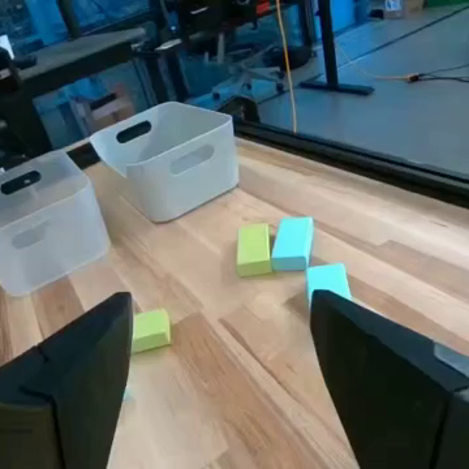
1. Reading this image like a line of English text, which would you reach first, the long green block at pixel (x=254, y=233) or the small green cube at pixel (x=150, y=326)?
the small green cube
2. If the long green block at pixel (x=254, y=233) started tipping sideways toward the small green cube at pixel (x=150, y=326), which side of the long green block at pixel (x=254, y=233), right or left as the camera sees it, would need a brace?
left
